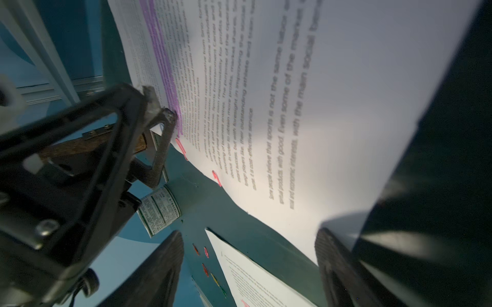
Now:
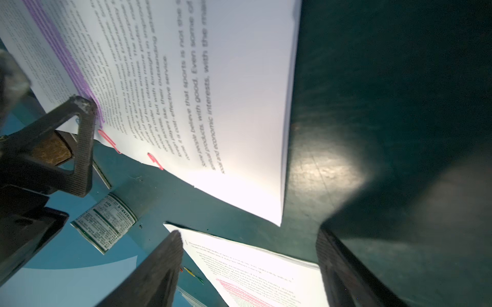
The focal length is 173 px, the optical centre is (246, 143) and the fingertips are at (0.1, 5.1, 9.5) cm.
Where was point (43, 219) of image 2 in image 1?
[128, 203]
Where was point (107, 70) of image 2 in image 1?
[197, 98]
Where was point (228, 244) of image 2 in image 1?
[263, 273]
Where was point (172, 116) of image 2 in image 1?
[249, 155]
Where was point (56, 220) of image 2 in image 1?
[134, 204]
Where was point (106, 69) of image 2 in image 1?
[197, 98]
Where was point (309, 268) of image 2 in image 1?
out of view
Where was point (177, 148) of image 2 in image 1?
[246, 179]
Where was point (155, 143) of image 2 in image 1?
[223, 168]
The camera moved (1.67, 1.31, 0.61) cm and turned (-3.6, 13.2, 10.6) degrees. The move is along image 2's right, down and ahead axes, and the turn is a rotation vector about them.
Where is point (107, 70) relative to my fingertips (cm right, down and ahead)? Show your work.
In image 1: (197, 98)
Lens distortion: small, but non-square pixels can throw off triangulation
Depth: about 10.9 cm
Right of the camera: about -8.8 cm
Down from the camera: about -4.3 cm
Offset = (right, down, depth) - fingertips = (-8.8, -4.3, 10.9) - (0.1, 5.1, 9.5) = (-8.9, -9.4, 1.4) cm
Between the fingers? no
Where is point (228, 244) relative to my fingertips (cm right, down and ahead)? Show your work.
In image 1: (263, 273)
Lens distortion: small
Corrected for the turn = (263, 273) rotated by (3.6, -13.2, -10.6) degrees = (245, 254)
Shift in x = 245 - 228 = 17 px
Pixels from centre = 245 - 246 = -1 px
Depth = (focal length * move right - pixels from centre * move ahead) / shift = (173 * 1.67 - (-1) * 0.61) / 17 = (288.91 - (-0.61)) / 17 = 289.52 / 17 = 17.0 cm
Right of the camera: about -1.8 cm
Down from the camera: about 9.2 cm
Offset = (right, down, depth) - fingertips = (-1.8, 9.2, 17.0) - (0.1, 5.1, 9.5) = (-1.9, 4.1, 7.5) cm
Between the fingers? no
